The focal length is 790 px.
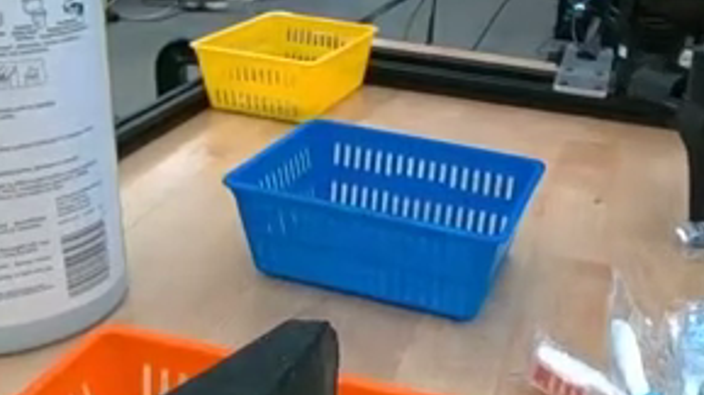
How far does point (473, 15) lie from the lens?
10.339ft

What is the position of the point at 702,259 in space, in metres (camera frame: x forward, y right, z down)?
(0.474, 0.222, 0.039)

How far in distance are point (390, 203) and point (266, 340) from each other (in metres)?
0.41

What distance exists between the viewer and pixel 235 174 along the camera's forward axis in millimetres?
433

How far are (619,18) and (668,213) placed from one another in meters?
0.23

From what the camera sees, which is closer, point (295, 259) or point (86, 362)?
point (86, 362)

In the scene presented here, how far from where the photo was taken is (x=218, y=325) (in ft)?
1.33

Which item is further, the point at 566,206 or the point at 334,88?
the point at 334,88

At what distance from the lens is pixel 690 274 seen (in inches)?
18.04

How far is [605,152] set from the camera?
640 mm

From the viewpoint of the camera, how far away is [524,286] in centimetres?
44.5

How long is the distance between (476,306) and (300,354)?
0.32 meters

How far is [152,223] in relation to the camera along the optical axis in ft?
1.65

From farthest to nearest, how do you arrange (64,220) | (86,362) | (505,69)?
(505,69) > (64,220) > (86,362)

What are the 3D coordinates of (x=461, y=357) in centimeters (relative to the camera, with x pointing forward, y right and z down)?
(38.4, 5.4, 7.8)

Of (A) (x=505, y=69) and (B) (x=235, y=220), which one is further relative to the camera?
(A) (x=505, y=69)

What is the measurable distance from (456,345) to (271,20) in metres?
0.46

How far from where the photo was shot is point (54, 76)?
1.125 ft

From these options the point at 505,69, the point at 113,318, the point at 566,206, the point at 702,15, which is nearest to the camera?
the point at 113,318

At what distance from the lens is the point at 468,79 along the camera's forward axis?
0.77 metres

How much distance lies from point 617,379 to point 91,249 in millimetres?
247

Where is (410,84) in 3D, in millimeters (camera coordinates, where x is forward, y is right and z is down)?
(781, 60, -112)
